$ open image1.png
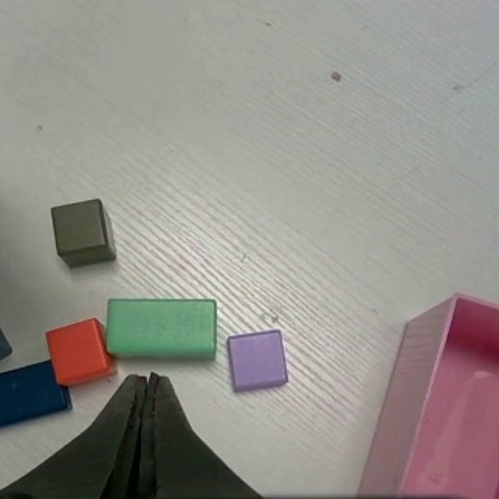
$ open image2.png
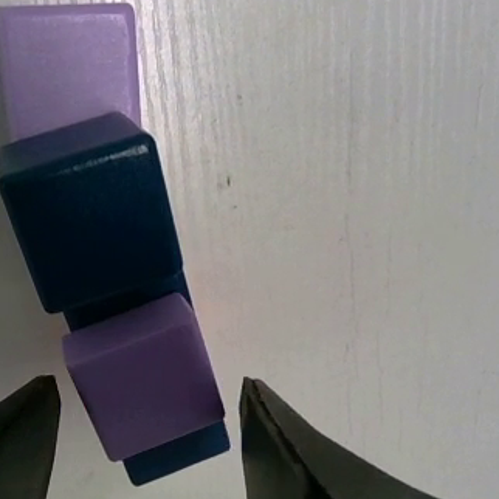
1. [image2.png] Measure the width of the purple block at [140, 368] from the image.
29 mm
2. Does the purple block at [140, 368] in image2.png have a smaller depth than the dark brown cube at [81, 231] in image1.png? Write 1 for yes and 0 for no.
1
